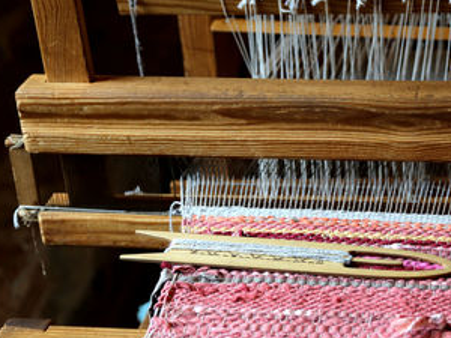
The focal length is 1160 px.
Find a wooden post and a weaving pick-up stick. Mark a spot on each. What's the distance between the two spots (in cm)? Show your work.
Wooden post: at (21, 172), depth ~ 134.2 cm
Weaving pick-up stick: at (289, 256), depth ~ 126.8 cm
Gap across the image ~ 32.8 cm
Depth gap = 134.2 - 126.8 = 7.4 cm
Distance = sqrt(gap across the image**2 + depth gap**2) = sqrt(32.8**2 + 7.4**2) = 33.6 cm
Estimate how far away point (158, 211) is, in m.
1.373
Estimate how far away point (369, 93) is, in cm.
125.3
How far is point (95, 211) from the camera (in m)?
1.361
